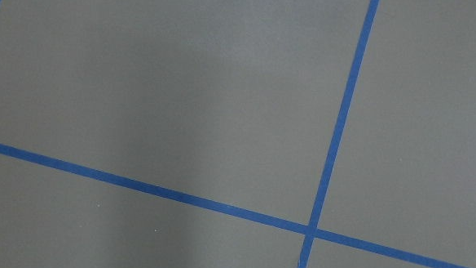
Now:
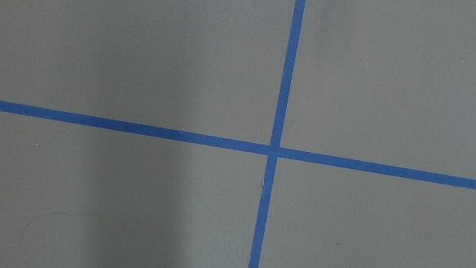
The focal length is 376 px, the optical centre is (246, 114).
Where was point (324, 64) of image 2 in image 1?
[363, 155]
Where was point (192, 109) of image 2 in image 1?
[239, 186]
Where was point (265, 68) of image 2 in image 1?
[308, 153]
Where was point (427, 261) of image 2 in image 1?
out of view
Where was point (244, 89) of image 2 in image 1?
[288, 171]
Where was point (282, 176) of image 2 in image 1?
[317, 255]
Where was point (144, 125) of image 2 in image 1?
[194, 197]
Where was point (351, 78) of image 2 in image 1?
[387, 168]
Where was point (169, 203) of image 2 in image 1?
out of view
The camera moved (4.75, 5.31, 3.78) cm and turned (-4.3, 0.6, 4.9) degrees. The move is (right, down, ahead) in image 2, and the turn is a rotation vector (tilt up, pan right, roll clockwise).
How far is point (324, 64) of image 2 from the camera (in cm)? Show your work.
Match in image 1: (363, 155)
Lens distortion: small
Without the rotation = (363, 155) rotated by (4.3, -0.6, -4.9) degrees = (360, 117)
Disparity in y = 117 - 64 = 53 px
Pixels from centre = 117 - 114 = 3 px
Depth = (focal length * move down - pixels from centre * move ahead) / disparity = (376 * 5.31 - 3 * 3.78) / 53 = (1996.56 - 11.34) / 53 = 1985.22 / 53 = 37.5 cm
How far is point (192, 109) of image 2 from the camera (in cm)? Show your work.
Match in image 1: (239, 186)
Lens distortion: small
Without the rotation = (239, 186) rotated by (4.3, -0.6, -4.9) degrees = (240, 158)
Disparity in y = 158 - 109 = 49 px
Pixels from centre = 158 - 114 = 44 px
Depth = (focal length * move down - pixels from centre * move ahead) / disparity = (376 * 5.31 - 44 * 3.78) / 49 = (1996.56 - 166.32) / 49 = 1830.24 / 49 = 37.4 cm
